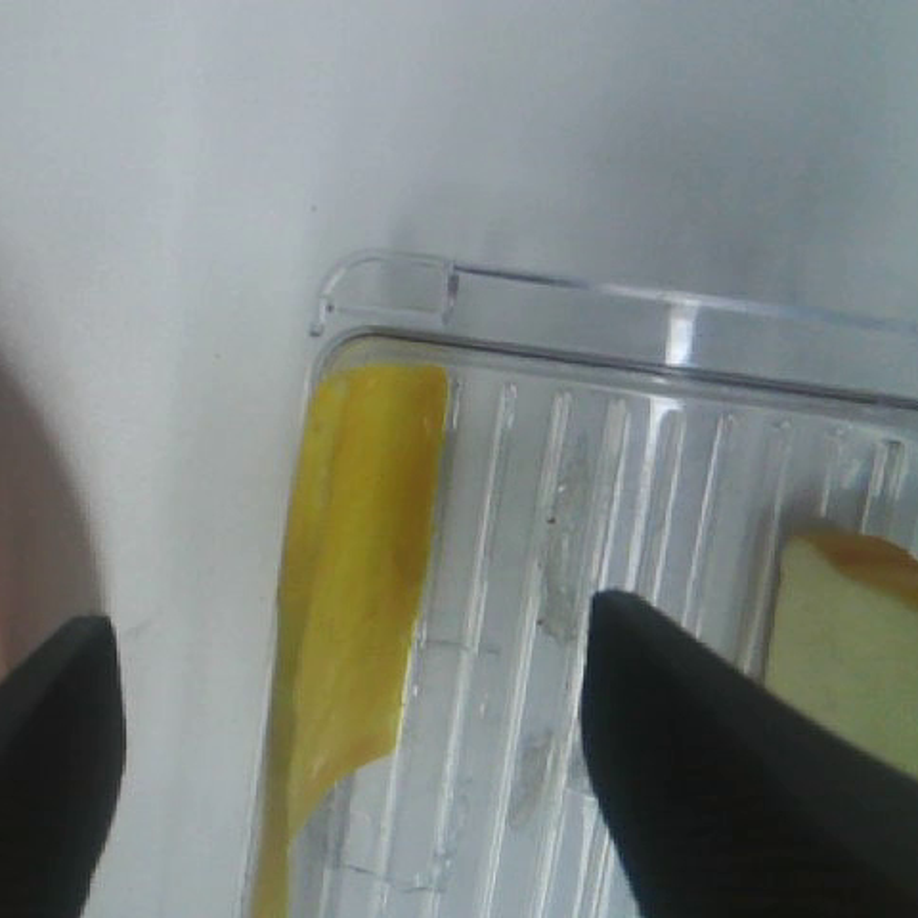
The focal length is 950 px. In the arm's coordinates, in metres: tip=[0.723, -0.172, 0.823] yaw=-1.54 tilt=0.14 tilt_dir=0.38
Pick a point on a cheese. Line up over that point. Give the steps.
Cheese: at (354, 555)
Where the gripper would land: (344, 505)
Gap right in the image: about 0.003 m
Gap up in the image: about -0.010 m
Image right, in the arm's axes = (cos(yaw), sin(yaw)) = (cos(-1.54), sin(-1.54)) = (0.031, -1.000)
Image up, in the arm's axes = (-sin(yaw), cos(yaw)) = (1.000, 0.031)
Move = gap right * image right + gap up * image up = 0.003 * (0.031, -1.000) + (-0.010) * (1.000, 0.031) = (-0.010, -0.003) m
New position = tip + move = (0.723, -0.172) + (-0.010, -0.003) = (0.713, -0.175) m
Distance to move = sqrt((-0.010)^2 + (-0.003)^2) = 0.010 m
Lined up before moving (within 0.02 m)? 0.010 < 0.02, so yes
